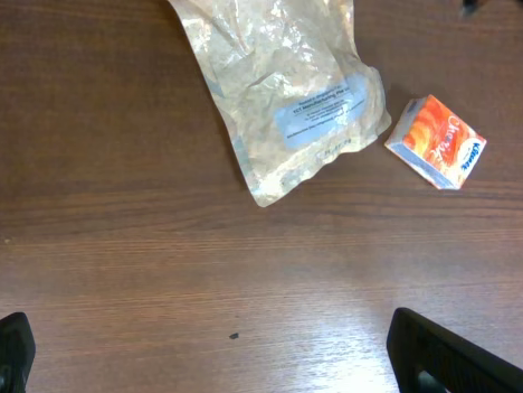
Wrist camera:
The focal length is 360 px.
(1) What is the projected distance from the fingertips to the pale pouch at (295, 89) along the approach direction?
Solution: About 8.8in.
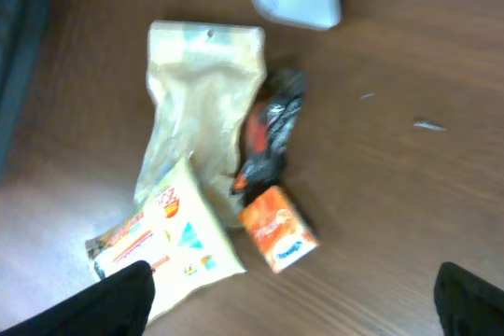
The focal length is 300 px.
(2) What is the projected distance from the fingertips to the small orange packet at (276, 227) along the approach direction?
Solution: About 7.3in.
